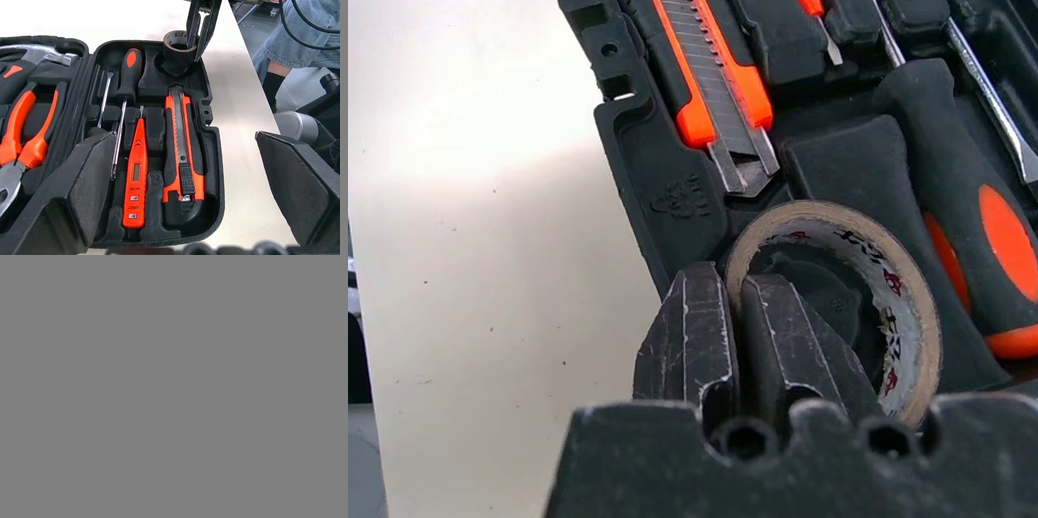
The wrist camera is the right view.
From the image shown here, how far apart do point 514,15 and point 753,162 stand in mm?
110

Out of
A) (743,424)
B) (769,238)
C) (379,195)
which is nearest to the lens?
(743,424)

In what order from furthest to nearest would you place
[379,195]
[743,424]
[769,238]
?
[379,195] > [769,238] > [743,424]

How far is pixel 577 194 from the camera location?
0.499 feet

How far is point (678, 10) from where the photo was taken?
0.150 m

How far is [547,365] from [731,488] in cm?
9.7

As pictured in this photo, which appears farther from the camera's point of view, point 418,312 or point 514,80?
point 514,80

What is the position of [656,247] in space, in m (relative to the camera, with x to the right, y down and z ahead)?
(-0.009, -0.003, 0.124)

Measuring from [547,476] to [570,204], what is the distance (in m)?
0.081

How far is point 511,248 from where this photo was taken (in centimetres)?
14.8

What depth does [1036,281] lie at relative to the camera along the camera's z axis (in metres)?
0.125

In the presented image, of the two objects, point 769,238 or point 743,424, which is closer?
point 743,424

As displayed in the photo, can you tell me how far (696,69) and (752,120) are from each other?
0.023 meters

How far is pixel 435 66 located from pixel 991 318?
0.642 feet

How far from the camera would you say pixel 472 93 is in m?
0.165

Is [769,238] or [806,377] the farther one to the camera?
[769,238]

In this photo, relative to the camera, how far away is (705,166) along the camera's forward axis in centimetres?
13.2

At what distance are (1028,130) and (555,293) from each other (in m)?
0.156

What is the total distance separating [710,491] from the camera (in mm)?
52

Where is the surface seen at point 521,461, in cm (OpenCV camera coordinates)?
(-4.7, 5.6, 12.9)

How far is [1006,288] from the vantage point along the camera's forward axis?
124mm

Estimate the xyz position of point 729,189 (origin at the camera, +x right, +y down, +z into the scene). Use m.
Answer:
(0.010, -0.019, 0.133)

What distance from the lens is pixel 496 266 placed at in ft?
0.481
